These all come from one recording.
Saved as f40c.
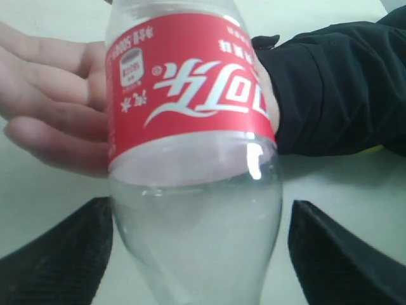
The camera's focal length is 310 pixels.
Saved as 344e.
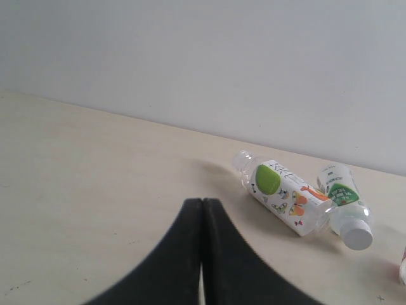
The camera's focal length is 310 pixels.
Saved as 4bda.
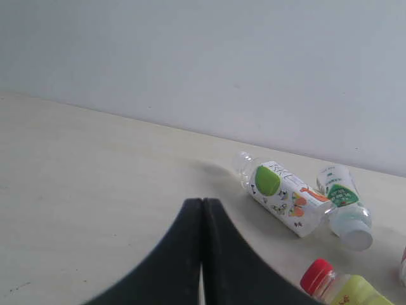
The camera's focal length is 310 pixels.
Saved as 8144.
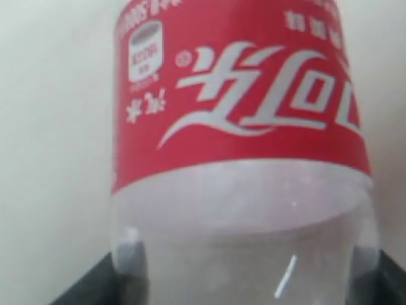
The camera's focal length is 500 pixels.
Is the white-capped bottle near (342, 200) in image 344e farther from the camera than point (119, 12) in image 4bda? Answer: no
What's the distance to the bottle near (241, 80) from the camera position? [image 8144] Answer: about 9.8 cm
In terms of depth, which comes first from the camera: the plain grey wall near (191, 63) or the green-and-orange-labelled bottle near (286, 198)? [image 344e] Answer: the green-and-orange-labelled bottle
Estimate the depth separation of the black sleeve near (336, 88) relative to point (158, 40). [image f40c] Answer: about 13.6 cm
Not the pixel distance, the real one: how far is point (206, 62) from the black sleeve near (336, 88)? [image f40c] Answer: about 17.4 cm
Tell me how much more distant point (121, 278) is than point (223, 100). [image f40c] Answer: about 10.0 cm
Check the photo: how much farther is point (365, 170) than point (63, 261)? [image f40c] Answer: about 28.7 cm
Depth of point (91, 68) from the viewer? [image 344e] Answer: about 66.3 cm
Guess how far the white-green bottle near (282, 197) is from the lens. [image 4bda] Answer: about 46.2 cm
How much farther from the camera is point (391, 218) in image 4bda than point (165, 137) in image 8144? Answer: 48.9 cm
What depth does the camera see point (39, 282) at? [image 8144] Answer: about 19.3 cm
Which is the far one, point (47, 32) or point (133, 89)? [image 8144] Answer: point (47, 32)
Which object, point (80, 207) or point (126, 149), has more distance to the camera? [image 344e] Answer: point (126, 149)
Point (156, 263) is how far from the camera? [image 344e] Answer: about 7.4 cm
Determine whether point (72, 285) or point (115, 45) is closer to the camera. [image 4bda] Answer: point (72, 285)
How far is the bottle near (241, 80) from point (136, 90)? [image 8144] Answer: about 2.4 cm
